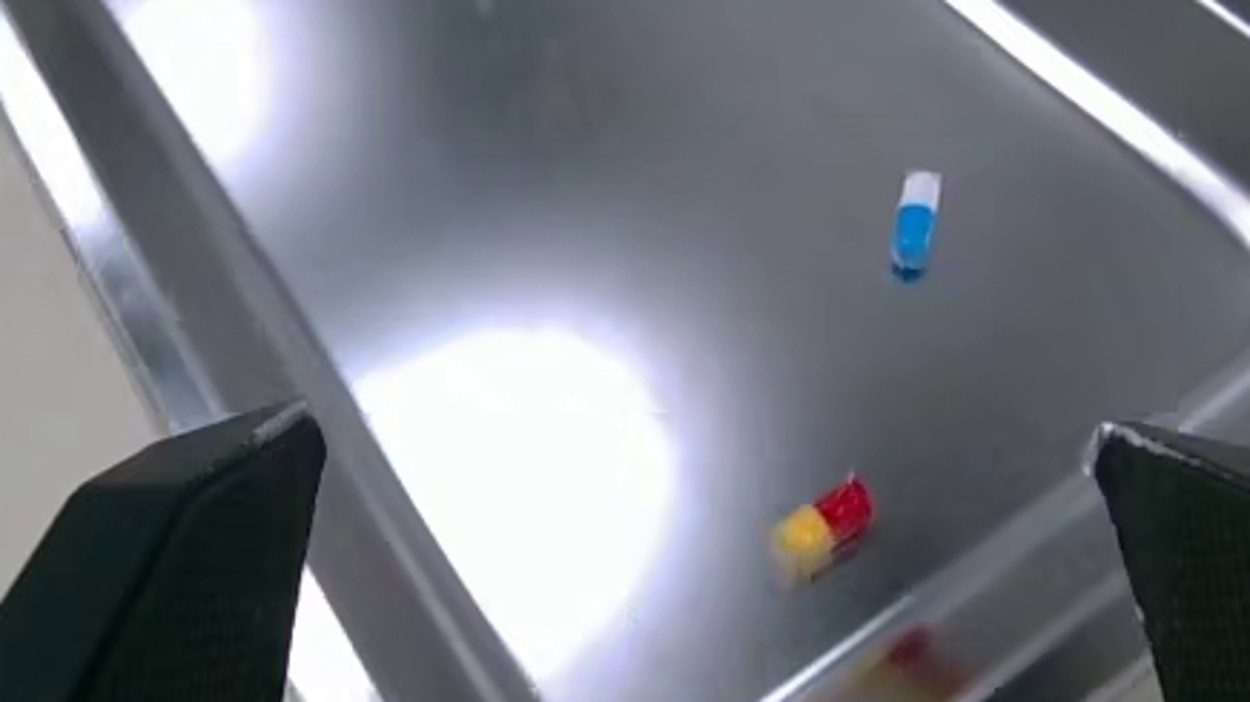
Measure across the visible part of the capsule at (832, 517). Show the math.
Physical span ≈ 1.9 cm
Edge pixels: (781, 565), (864, 489)
Span in the image = √((864 − 781)² + (565 − 489)²) = 113 px
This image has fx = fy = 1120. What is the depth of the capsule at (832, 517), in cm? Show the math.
Distance from the camera = focal length × physical span / span in the image = 1120 × 1.9 / 113 = 18.8 cm
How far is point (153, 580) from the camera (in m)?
0.07
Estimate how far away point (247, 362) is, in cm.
20.6
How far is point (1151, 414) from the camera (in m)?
0.19
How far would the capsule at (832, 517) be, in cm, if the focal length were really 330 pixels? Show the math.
Distance from the camera = focal length × physical span / span in the image = 330 × 1.9 / 113 = 5.5 cm
